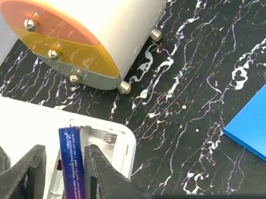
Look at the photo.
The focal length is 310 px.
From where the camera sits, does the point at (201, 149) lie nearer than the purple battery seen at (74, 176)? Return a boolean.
False
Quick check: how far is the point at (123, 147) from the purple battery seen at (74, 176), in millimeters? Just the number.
26
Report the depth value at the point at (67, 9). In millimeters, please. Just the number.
412
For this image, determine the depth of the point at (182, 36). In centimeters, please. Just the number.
62.3
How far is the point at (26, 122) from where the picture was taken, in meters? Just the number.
0.164
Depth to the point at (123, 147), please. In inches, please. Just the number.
5.6
